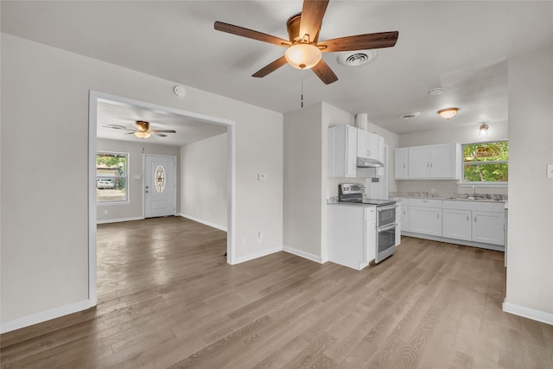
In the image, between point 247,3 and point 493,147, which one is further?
point 493,147

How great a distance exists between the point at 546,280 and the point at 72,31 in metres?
4.74

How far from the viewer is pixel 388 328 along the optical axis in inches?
79.9

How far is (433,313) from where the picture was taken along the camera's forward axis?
2271 millimetres

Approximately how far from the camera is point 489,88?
9.92ft

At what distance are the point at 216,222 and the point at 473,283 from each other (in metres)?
5.43

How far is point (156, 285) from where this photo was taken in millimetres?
2863

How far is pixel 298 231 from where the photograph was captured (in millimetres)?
3990

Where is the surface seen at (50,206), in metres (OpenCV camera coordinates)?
(-2.11, 0.20, 2.16)

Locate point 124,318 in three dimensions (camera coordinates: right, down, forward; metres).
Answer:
(-1.43, 1.27, 2.18)

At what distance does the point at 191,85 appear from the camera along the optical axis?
3021 millimetres

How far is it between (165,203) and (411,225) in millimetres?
7537

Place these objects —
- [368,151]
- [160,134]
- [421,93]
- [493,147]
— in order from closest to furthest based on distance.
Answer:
[421,93], [368,151], [493,147], [160,134]

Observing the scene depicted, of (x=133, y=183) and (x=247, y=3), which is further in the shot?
(x=133, y=183)

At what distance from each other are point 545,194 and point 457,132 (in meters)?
3.66

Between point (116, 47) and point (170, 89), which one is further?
point (170, 89)

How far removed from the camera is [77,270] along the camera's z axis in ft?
7.50

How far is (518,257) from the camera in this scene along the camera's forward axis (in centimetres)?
225

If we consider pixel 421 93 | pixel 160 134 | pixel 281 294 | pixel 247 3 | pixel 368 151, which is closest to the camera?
pixel 247 3

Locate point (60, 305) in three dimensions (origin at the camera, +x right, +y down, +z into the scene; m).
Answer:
(-2.06, 1.15, 2.20)

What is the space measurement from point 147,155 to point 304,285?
7053mm

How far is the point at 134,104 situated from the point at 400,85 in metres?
3.23

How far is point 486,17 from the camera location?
1.74 m
